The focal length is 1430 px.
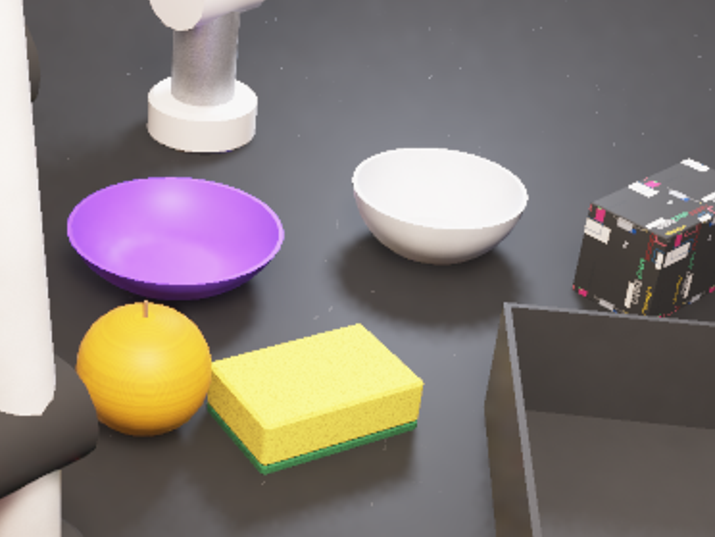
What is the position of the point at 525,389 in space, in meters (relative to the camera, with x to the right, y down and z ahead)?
(0.100, 0.073, 0.877)

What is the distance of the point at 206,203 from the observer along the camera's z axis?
1.03 metres

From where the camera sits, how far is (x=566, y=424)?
2.877ft

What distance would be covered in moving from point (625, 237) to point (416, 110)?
0.33 metres

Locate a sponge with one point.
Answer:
(312, 397)

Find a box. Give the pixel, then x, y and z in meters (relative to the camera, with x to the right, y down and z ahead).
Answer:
(665, 239), at (0.195, -0.018, 0.950)

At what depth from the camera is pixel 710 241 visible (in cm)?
99.6

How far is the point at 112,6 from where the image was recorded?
55.21 inches

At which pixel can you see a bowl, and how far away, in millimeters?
[437, 201], 1083 millimeters

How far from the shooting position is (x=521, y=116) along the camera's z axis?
4.139 ft

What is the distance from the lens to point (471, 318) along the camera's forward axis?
97.4 centimetres

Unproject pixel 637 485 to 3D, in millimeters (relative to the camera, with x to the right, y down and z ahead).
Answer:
(156, 123, 834)

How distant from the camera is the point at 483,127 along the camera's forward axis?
1234 millimetres

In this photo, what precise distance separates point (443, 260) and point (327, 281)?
0.266 feet

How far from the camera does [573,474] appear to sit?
83.6 cm
